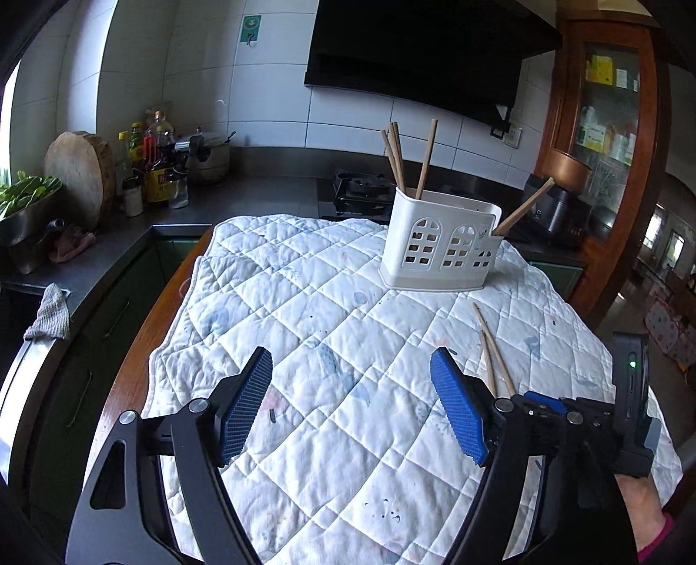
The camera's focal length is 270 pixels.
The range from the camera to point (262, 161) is 95 centimeters.
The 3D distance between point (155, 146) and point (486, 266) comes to 88 centimeters.
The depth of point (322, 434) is 21 centimeters.
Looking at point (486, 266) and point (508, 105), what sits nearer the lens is point (486, 266).
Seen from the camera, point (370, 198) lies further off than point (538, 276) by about 29 centimeters.
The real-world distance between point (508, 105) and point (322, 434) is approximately 133 centimeters.
